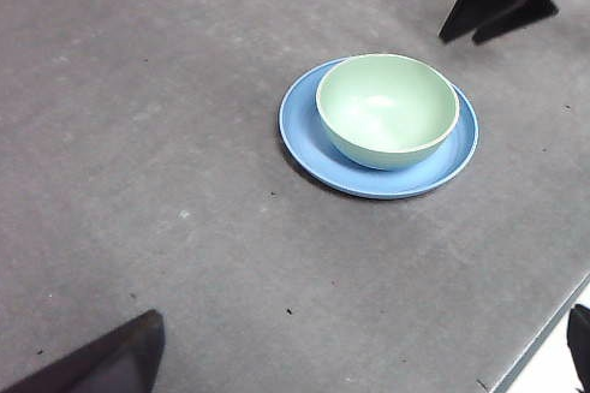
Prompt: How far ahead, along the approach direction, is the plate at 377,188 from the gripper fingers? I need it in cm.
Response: 37.4

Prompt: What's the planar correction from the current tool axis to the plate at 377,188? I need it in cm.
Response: right 0.8 / down 10.5

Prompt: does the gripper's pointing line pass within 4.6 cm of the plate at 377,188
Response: no

